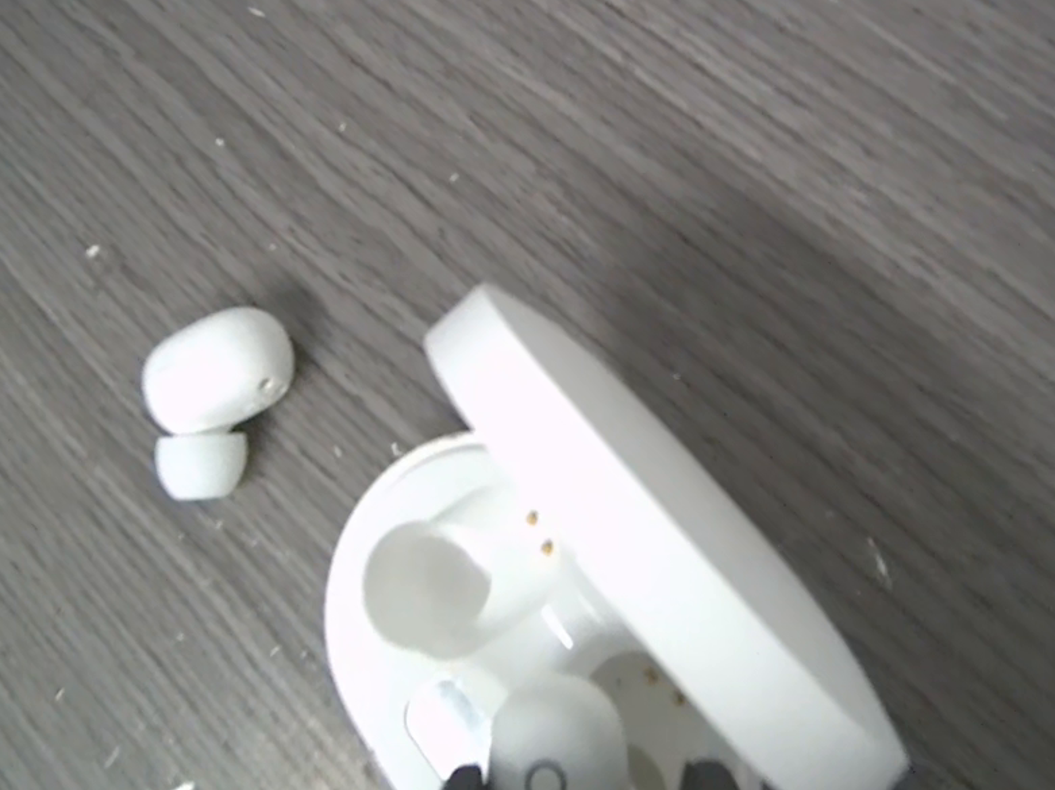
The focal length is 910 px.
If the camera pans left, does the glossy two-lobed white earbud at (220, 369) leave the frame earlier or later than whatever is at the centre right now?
Later
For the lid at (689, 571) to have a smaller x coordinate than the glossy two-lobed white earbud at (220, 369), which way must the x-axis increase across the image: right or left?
Left
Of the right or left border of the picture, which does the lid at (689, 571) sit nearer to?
Right
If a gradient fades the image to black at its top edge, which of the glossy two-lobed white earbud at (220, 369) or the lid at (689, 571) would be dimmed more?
The glossy two-lobed white earbud
